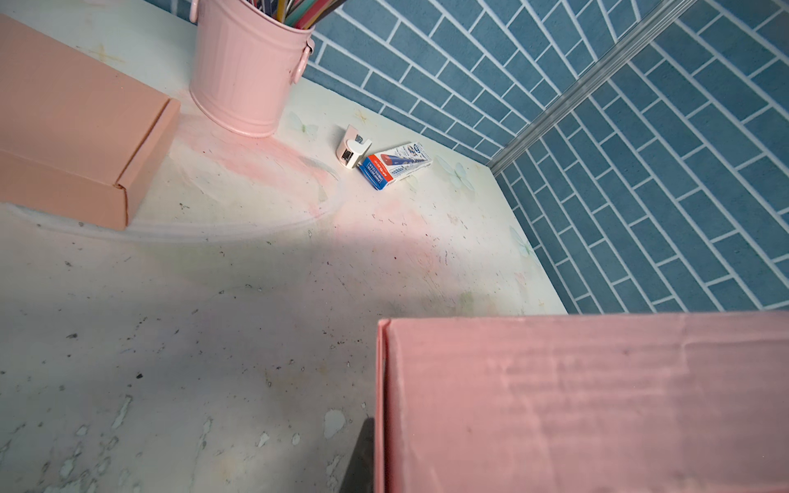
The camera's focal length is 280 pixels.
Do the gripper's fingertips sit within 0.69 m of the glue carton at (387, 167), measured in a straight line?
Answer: yep
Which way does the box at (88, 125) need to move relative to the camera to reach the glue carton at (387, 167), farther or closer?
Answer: farther
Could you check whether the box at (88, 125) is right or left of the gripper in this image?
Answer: left
